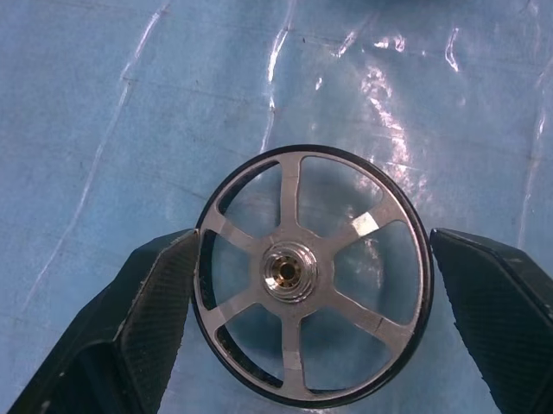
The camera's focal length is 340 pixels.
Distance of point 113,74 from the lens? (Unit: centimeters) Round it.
I'd say 16 centimeters.

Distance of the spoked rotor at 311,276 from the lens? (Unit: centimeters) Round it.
I'd say 10 centimeters.

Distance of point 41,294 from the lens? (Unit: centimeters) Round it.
I'd say 15 centimeters.

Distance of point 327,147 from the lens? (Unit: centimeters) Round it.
I'd say 11 centimeters.

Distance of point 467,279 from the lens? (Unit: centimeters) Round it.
I'd say 8 centimeters.

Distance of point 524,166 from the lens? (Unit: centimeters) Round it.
I'd say 13 centimeters.

